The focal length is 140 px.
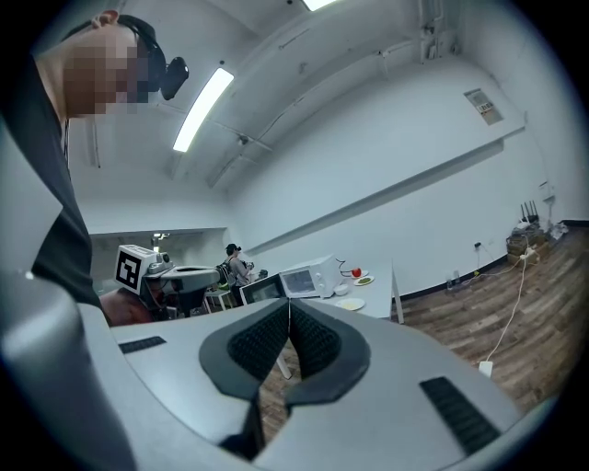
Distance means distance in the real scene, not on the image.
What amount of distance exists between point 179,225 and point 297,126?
297.5cm

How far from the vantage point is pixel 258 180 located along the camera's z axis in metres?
2.695

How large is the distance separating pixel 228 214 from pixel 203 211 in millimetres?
627

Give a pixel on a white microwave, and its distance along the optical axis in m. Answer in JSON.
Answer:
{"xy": [306, 276], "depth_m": 1.050}

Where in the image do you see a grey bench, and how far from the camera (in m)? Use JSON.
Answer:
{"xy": [376, 295], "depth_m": 0.655}

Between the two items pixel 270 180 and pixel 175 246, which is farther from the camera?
pixel 175 246

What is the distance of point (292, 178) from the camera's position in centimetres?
222.9

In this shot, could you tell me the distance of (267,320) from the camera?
0.076m

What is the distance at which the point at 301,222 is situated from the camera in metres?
2.196

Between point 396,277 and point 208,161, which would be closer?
point 396,277

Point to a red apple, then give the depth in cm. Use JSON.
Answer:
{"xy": [355, 272], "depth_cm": 107.8}

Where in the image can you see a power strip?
(484, 368)

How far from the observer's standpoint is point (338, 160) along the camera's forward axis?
176.7 centimetres

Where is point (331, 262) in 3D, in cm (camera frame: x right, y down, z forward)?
(31.1, 23.7, 104.3)

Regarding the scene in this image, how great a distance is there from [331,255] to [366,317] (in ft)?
3.592

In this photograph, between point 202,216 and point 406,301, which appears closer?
point 406,301

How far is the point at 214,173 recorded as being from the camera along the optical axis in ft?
9.275

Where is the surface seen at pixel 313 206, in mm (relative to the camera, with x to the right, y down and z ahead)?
(324, -384, 2050)

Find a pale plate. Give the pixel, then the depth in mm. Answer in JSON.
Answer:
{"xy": [352, 304], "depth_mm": 672}

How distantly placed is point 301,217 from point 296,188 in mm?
487

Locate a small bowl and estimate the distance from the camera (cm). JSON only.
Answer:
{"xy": [340, 289], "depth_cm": 85.5}

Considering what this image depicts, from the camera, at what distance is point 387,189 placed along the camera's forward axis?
148.0 centimetres

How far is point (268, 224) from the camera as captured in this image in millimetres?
2618
